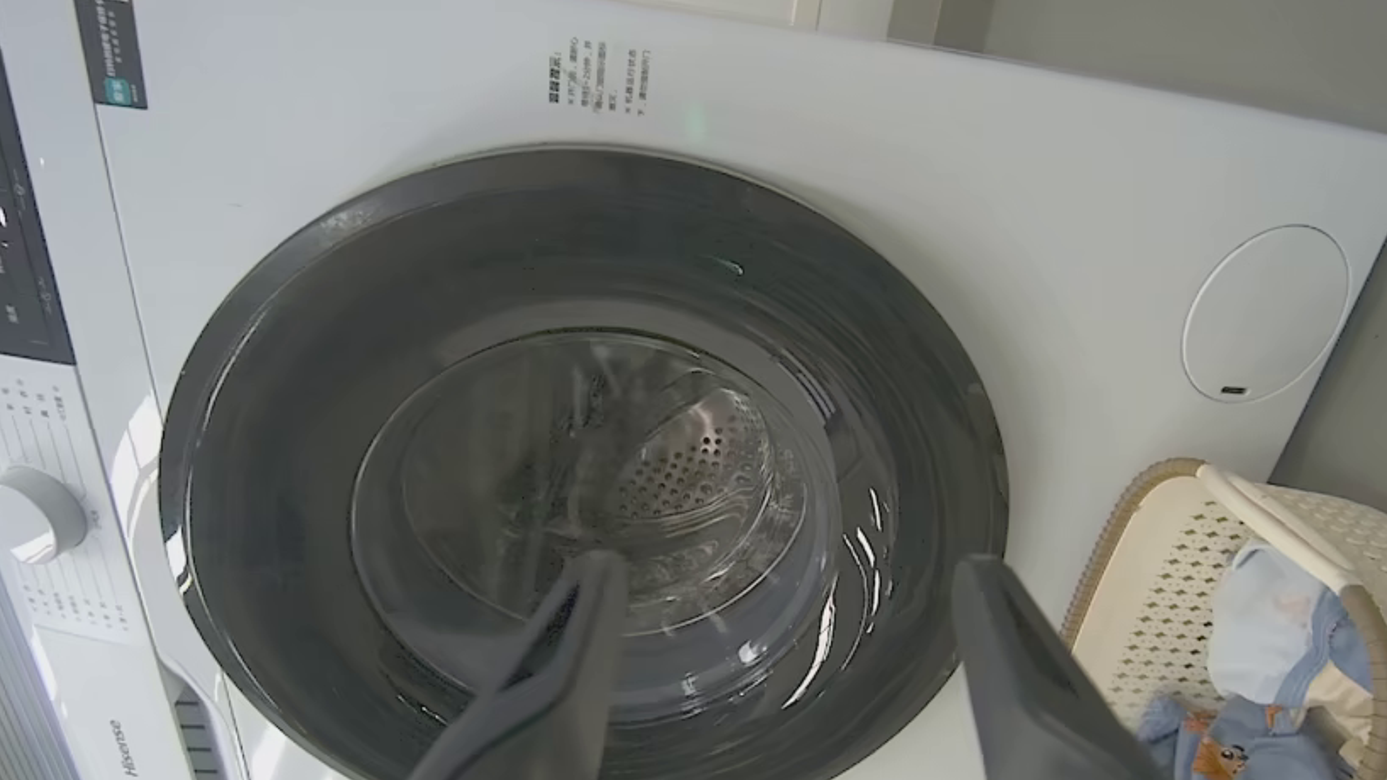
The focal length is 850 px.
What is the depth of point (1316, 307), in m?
0.497
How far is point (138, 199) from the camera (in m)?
0.395
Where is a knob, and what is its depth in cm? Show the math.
Location: (31, 516)
Opposite edges: (4, 471), (55, 557)
Apparent span = √((55 - 4)² + (557 - 471)²) = 100 px
True span ≈ 5.5 cm
Depth = focal length · true span / apparent span = 850 · 5.5 / 100 = 46.8 cm
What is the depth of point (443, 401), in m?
0.476
